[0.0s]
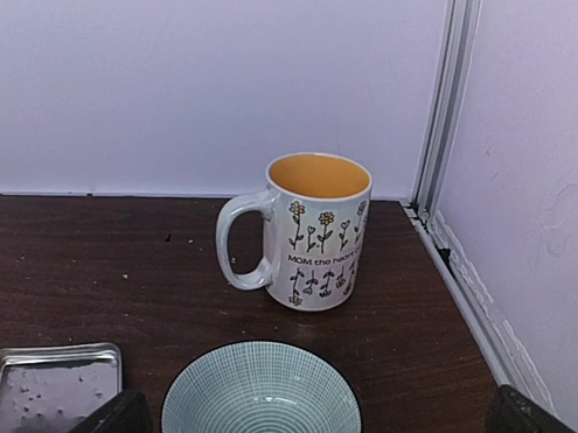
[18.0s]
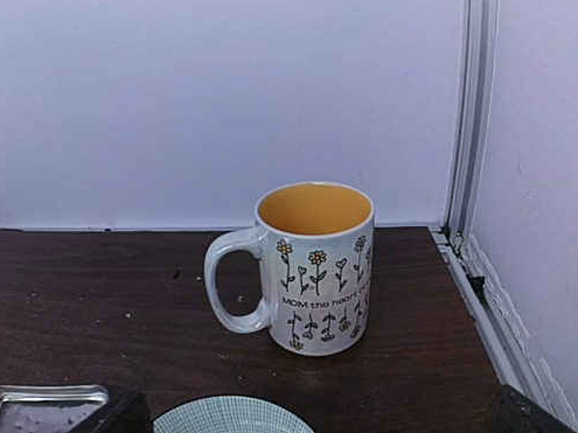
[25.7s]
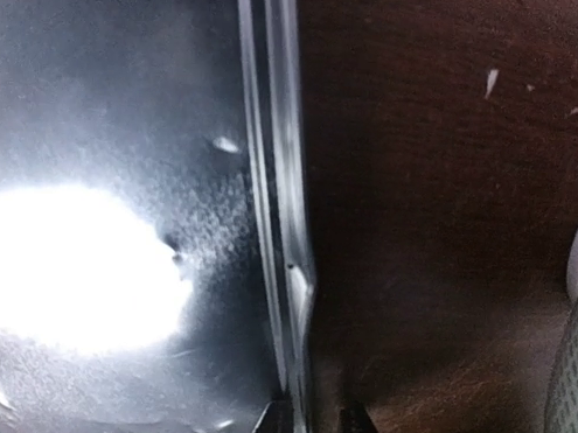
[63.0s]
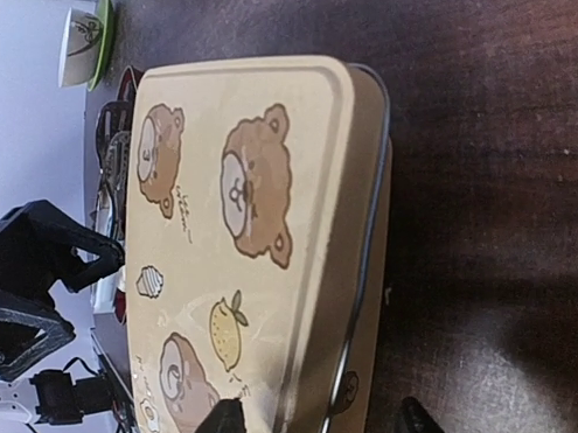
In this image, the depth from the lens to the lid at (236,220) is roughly 4.1 in.
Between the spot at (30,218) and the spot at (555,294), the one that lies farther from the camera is the spot at (30,218).
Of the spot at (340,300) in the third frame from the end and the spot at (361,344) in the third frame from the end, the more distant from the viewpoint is the spot at (361,344) in the third frame from the end.
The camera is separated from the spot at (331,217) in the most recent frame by 3.3 in.
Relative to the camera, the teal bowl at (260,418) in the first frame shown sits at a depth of 9.3 in.
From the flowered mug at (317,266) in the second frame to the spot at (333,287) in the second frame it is 0.9 in.
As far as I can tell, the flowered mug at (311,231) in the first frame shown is 11.6 in from the camera.
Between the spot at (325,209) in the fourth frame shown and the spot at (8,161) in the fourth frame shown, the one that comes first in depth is the spot at (325,209) in the fourth frame shown.
